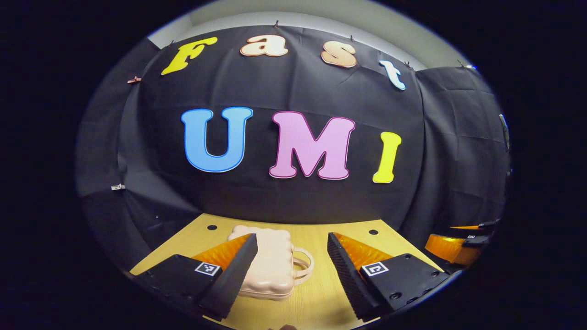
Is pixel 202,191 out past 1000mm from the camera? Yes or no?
no

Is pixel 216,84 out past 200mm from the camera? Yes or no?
yes

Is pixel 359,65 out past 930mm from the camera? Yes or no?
no

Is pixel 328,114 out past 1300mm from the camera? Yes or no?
no

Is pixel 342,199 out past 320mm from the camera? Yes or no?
yes

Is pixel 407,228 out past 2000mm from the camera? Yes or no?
no

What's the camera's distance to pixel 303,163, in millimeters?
619mm

